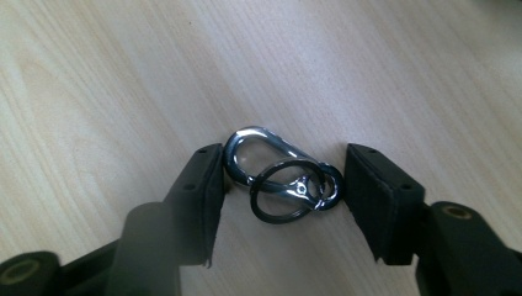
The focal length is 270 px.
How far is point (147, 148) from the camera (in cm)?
10.9
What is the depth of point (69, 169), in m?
0.11
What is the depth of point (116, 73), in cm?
10.8
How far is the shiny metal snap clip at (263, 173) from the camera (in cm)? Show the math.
True size ≈ 4.1 cm
Endpoints: (224, 151), (326, 209)
Apparent size = sqrt((326 - 224)^2 + (209 - 151)^2) = 117 px
Depth = focal length * true size / apparent size = 270 * 4.1 / 117 = 9.5 cm
